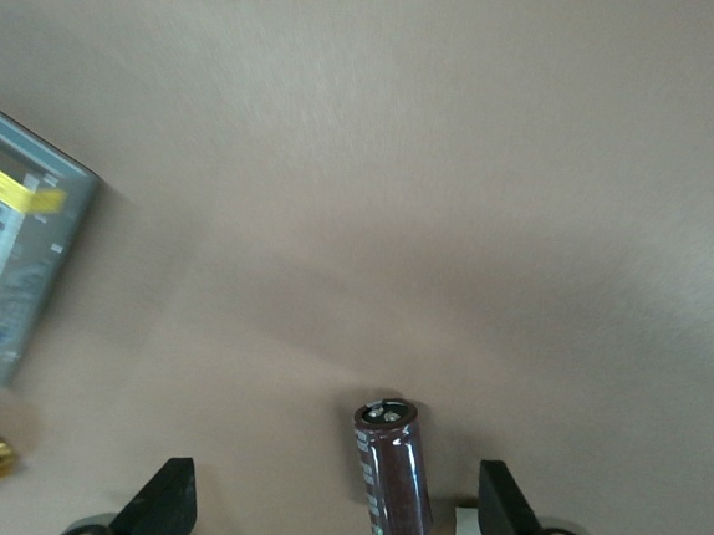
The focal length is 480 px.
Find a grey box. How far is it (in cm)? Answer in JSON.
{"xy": [9, 268], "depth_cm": 20.0}
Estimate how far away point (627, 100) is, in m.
0.190
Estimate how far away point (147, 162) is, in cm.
21.6
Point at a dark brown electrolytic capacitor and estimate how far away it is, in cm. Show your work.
Location: (393, 470)
Endpoints: (362, 477), (423, 469)
Apparent span = sqrt((423 - 362)**2 + (477 - 469)**2) = 62 px
Actual span ~ 2.8 cm
Depth = focal length * actual span / apparent span = 480 * 2.8 / 62 = 21.7 cm
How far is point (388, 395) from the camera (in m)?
0.233
